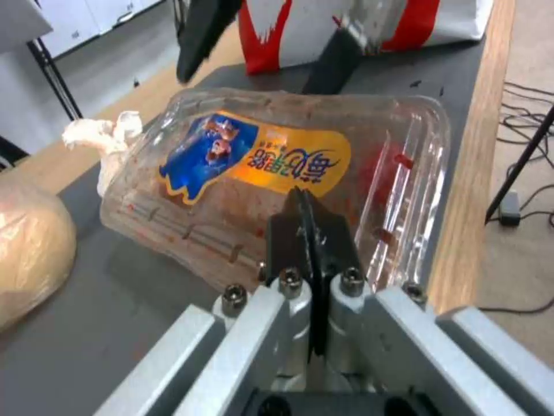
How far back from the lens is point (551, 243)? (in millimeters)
897 millimeters.
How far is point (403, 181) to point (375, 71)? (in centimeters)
approx 19.2 centimeters
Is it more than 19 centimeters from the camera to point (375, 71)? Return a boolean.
true
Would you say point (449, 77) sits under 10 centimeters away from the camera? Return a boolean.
false
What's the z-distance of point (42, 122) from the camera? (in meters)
The camera is 2.261 meters from point (42, 122).
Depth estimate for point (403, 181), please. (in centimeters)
It's 12.4 centimeters away.
